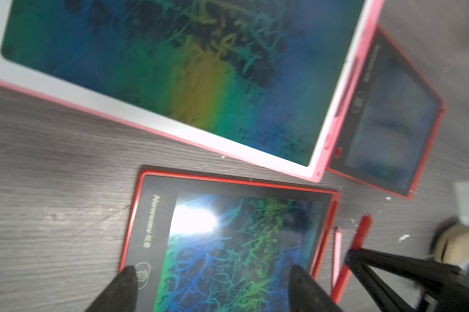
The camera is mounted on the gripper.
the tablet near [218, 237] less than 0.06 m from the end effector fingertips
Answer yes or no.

No.

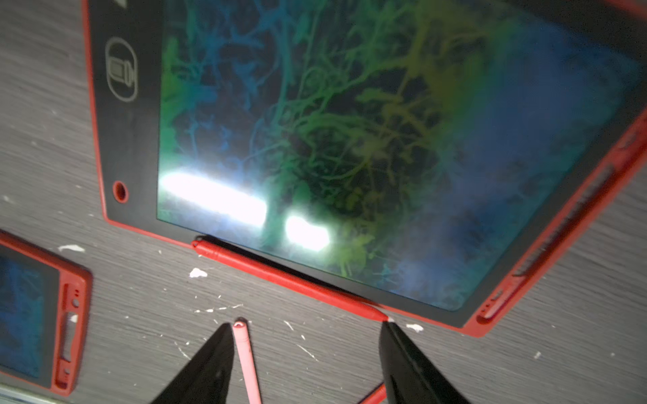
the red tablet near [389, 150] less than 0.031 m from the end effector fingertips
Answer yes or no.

No.

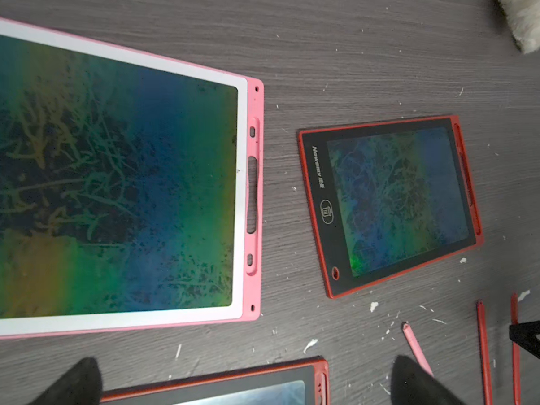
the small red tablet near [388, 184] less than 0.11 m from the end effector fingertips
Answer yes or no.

No.

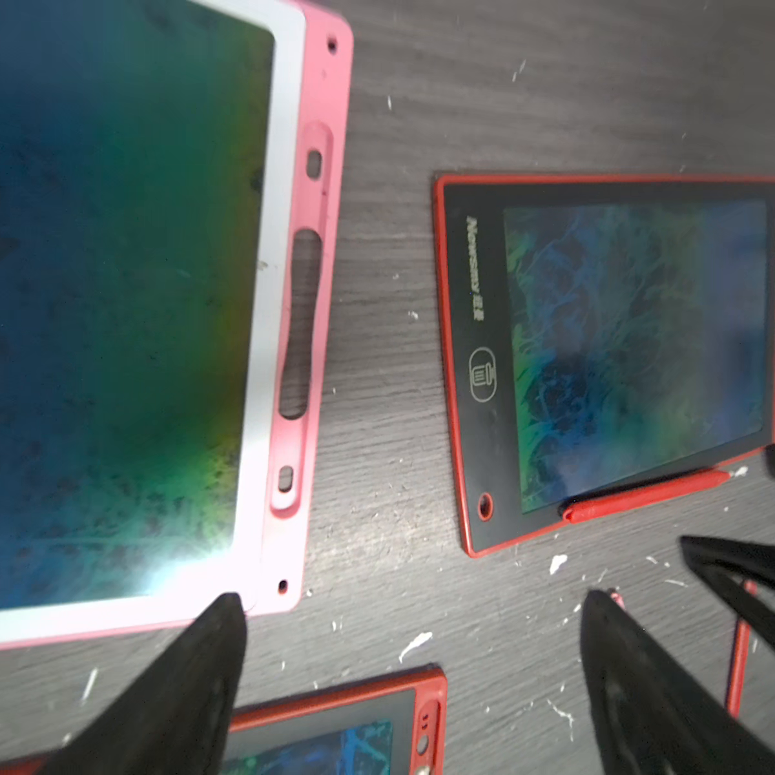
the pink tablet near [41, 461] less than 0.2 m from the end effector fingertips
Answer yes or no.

Yes.

